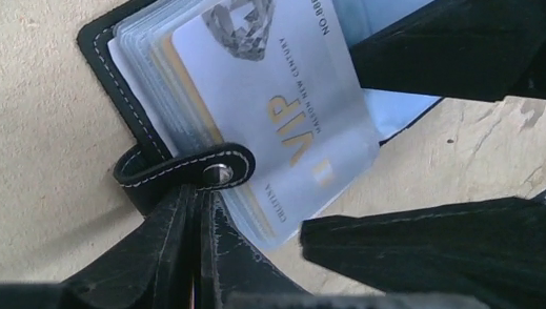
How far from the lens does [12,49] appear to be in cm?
11.7

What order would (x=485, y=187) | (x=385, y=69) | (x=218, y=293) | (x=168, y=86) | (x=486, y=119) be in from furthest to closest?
(x=485, y=187) > (x=486, y=119) > (x=385, y=69) > (x=168, y=86) > (x=218, y=293)

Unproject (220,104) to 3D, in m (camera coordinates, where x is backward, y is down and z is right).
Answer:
(-0.135, -0.015, -0.016)

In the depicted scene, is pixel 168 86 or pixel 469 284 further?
pixel 168 86

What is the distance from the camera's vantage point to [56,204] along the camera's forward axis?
0.459ft

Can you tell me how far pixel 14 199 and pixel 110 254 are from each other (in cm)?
6.6

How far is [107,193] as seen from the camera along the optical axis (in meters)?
0.148

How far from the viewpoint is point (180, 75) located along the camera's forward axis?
0.126m

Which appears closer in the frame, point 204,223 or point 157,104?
point 204,223

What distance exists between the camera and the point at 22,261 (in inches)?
5.52

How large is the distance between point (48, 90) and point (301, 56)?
7.9cm

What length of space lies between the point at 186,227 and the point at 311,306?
8.5 cm

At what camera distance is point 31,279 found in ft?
0.473

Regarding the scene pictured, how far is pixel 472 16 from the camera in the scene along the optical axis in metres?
0.138

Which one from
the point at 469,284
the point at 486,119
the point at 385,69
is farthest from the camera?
the point at 486,119

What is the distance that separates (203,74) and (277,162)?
0.137 feet

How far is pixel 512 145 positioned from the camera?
0.875 feet

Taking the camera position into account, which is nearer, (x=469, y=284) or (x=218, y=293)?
(x=218, y=293)

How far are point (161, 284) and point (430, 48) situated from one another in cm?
11.6

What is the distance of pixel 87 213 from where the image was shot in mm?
147

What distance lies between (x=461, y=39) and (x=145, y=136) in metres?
0.103

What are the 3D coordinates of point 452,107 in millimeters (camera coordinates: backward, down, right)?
(-228, -23, 86)

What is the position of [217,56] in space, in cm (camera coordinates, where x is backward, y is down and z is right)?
(-12.9, -2.9, -1.6)
